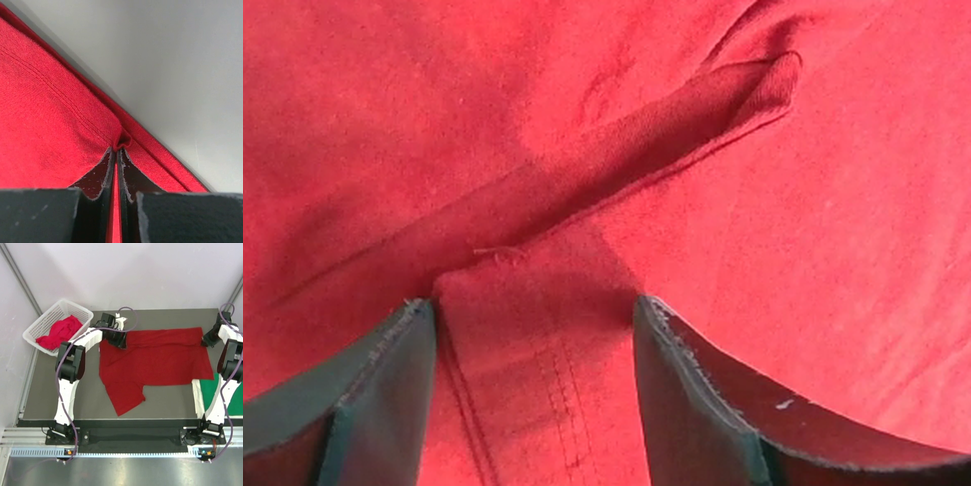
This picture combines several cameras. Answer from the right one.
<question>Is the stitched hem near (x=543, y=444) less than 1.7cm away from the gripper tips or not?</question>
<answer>No.</answer>
